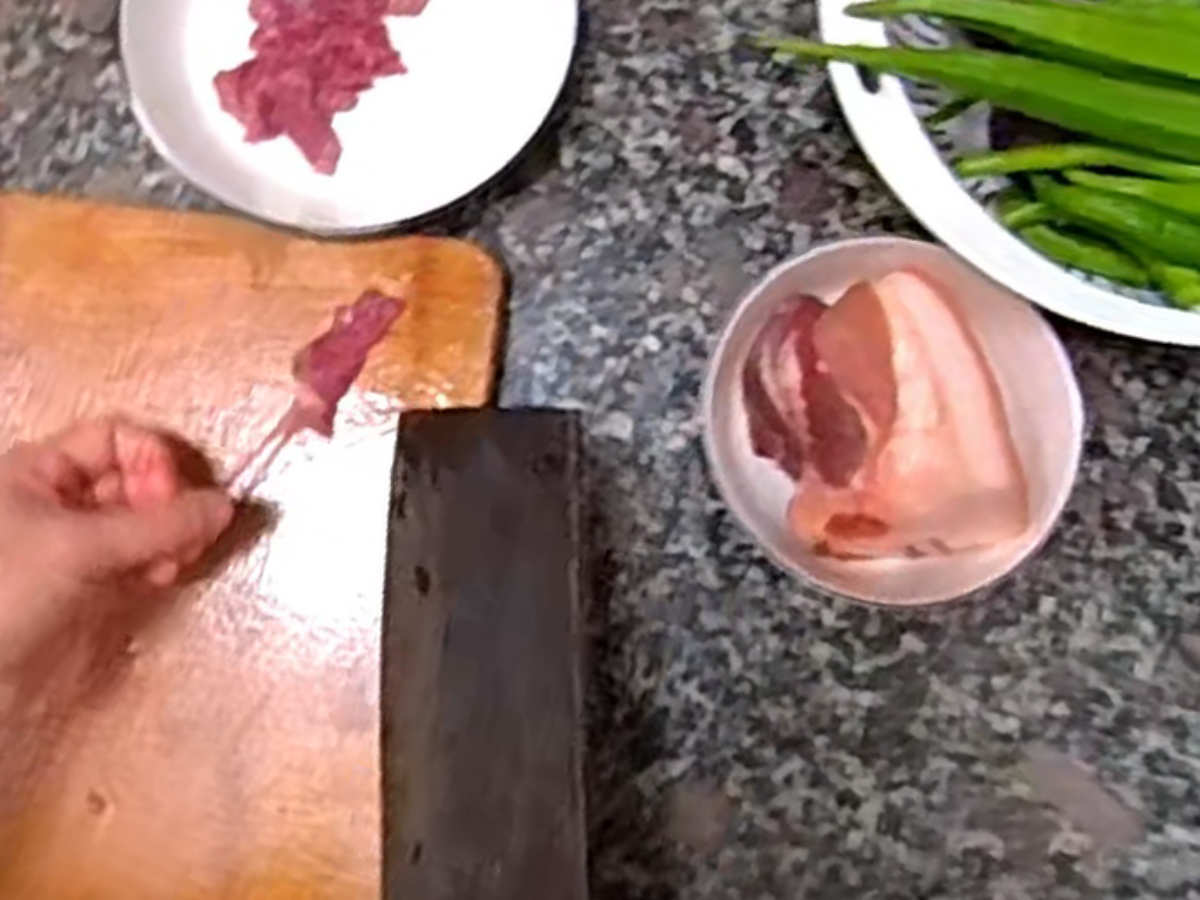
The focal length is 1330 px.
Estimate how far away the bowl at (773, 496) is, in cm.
47.5
